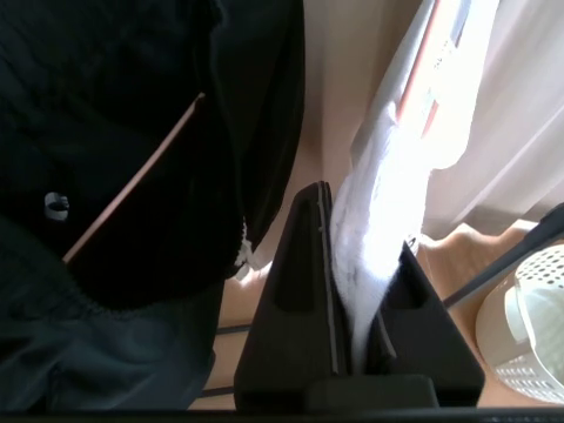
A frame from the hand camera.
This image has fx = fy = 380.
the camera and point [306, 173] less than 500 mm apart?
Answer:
No.
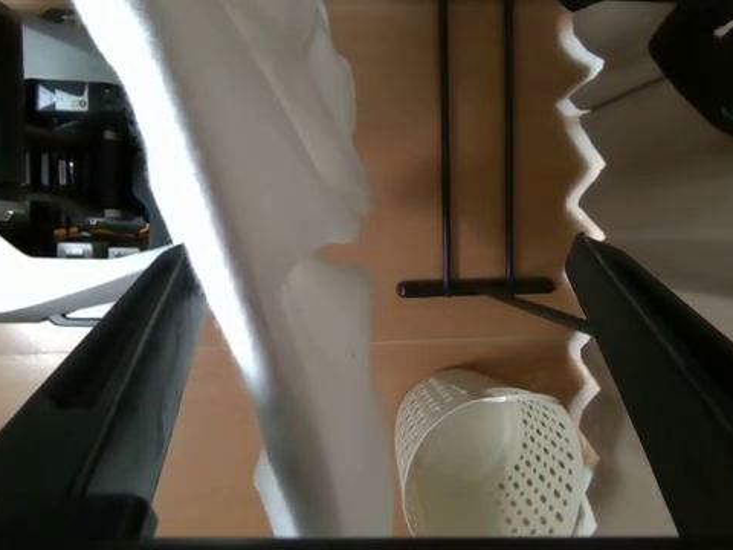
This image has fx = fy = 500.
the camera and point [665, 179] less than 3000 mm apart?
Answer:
Yes.
